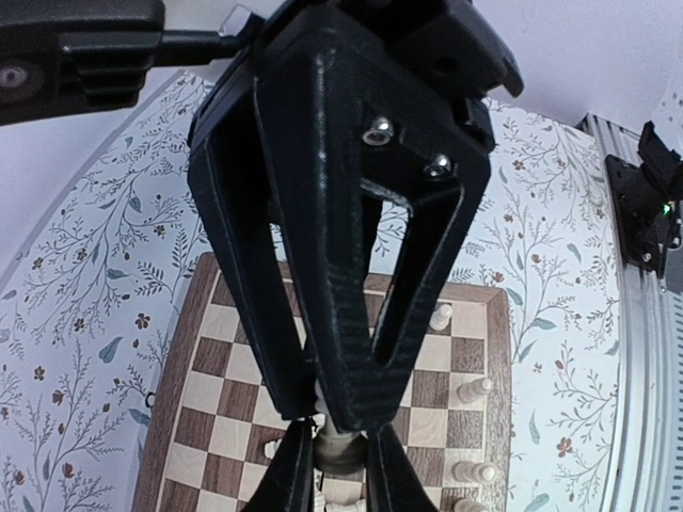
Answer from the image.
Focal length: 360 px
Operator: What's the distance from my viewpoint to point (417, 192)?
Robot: 9.5 cm
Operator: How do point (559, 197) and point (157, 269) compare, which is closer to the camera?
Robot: point (157, 269)
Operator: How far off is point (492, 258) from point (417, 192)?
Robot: 29.5 cm
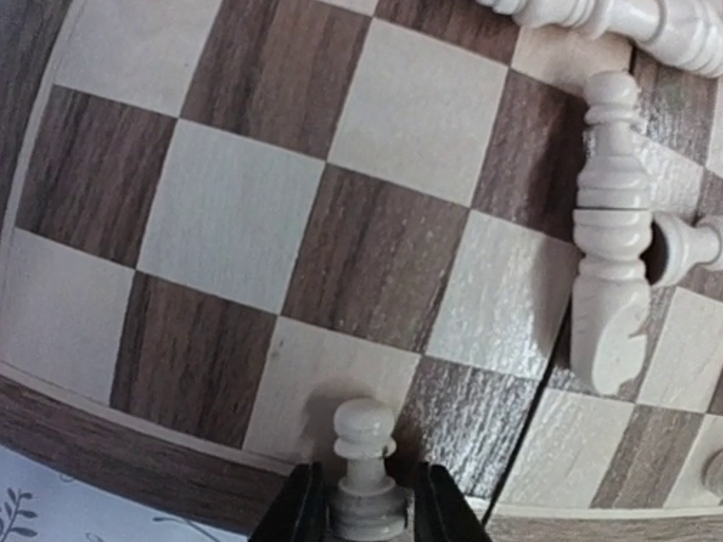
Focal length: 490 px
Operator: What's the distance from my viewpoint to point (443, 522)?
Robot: 7.3 cm
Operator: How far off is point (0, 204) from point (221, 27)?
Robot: 6.0 cm
